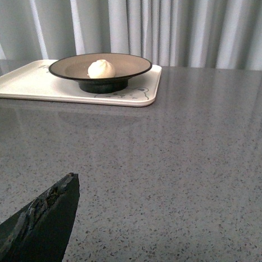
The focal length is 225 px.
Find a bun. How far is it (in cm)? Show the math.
Position in the image: (101, 68)
Edge pixels: (88, 68), (114, 68)
Size in pixels = 114 - 88 = 26 px
True size ~ 5.7 cm
Distance from the camera = focal length * true size / size in pixels = 225 * 5.7 / 26 = 49.3 cm
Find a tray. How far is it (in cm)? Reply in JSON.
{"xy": [29, 81], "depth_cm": 55.1}
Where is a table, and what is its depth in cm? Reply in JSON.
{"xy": [204, 144], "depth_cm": 32.7}
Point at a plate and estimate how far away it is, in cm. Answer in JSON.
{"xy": [131, 65], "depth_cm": 55.7}
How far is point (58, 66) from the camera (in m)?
0.501
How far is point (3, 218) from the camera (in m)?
0.212
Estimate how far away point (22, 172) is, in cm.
26.8
